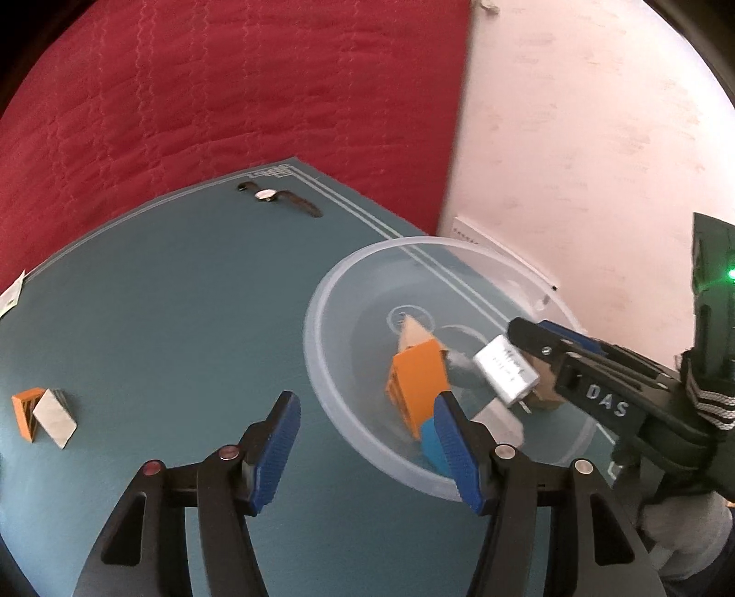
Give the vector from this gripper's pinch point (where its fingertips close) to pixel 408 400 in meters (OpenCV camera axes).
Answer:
(0.021, 0.007, 0.017)

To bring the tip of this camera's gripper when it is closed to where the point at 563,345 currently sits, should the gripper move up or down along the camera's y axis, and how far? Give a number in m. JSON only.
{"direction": "up", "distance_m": 0.023}

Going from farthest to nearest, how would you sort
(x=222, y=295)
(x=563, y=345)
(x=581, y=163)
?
1. (x=581, y=163)
2. (x=222, y=295)
3. (x=563, y=345)

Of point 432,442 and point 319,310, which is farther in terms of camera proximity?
point 319,310

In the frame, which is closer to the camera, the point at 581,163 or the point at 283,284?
the point at 283,284

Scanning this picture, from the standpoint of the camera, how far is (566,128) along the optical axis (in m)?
0.424

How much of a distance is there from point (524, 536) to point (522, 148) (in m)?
0.804

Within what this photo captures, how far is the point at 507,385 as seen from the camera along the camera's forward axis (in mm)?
165

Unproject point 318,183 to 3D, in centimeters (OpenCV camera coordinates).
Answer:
(-8.1, -22.0, 40.6)

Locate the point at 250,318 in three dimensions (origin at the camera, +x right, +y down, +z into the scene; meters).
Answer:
(-0.094, -0.003, 0.211)

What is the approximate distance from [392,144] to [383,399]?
0.648 m

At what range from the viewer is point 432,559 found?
10.9 centimetres

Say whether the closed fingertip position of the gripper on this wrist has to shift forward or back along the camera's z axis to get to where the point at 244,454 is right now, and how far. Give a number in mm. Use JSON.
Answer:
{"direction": "back", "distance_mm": 63}

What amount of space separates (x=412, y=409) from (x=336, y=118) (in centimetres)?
58.9

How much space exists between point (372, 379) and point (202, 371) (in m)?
0.120

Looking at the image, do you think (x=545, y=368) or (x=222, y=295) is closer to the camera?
(x=545, y=368)

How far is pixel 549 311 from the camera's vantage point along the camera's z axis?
0.222m

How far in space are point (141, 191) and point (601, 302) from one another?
3.398 ft

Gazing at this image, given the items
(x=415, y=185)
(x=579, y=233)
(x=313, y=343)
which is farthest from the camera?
(x=415, y=185)

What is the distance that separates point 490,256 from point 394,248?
0.095m

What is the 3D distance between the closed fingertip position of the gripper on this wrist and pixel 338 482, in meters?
0.056

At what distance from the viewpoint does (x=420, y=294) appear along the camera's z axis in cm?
24.4

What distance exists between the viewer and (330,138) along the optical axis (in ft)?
1.671

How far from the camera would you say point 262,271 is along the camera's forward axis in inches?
9.87

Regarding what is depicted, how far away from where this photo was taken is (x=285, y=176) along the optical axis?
1.394 ft

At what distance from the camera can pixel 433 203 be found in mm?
816

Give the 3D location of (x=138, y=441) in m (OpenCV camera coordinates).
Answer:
(-0.153, 0.079, 0.129)
